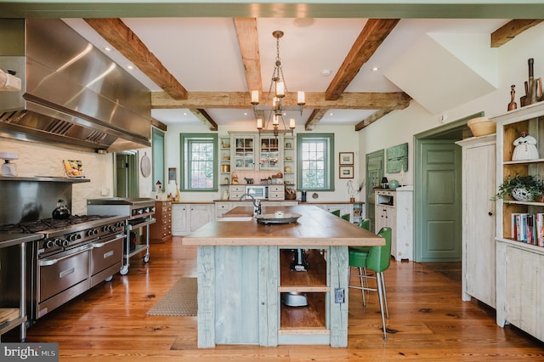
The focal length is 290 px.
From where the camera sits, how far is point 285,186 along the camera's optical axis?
7.50 meters

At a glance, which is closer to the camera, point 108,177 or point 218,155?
point 108,177

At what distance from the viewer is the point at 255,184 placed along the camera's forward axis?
7.23 meters

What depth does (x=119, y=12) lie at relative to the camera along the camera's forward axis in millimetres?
2133

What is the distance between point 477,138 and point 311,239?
2236 mm

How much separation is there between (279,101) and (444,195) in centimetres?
328

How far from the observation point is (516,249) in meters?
2.52

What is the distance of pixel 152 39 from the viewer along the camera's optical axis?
10.3 ft

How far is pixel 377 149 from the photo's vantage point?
6477 millimetres

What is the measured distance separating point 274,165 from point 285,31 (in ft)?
14.8

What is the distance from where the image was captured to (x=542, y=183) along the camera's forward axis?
246cm

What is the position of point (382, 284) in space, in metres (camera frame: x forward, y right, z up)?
(2.96, 1.11, -1.04)

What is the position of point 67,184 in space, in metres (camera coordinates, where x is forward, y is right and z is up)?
(3.78, -2.63, -0.05)

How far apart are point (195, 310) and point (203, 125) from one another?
18.2 feet

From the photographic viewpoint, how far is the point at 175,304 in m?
3.11

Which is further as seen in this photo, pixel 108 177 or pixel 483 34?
pixel 108 177

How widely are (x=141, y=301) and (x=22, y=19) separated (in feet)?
9.45

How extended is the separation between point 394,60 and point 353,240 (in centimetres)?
273

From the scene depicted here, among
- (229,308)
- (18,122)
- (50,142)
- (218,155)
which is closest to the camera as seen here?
(229,308)

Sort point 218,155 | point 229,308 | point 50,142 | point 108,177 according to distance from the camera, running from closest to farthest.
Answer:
point 229,308 → point 50,142 → point 108,177 → point 218,155

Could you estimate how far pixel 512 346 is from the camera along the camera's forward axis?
2.34m

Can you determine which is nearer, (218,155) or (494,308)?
(494,308)

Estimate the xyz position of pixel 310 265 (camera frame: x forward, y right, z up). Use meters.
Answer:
(2.83, 0.37, -0.82)
